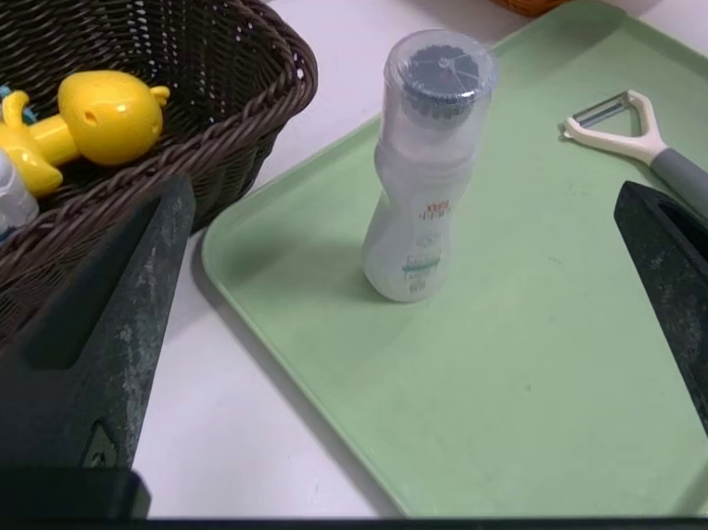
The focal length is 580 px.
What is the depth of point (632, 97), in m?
0.402
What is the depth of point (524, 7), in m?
0.461
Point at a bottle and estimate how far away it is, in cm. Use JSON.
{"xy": [441, 70], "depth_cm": 20.0}
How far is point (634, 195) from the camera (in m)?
0.116
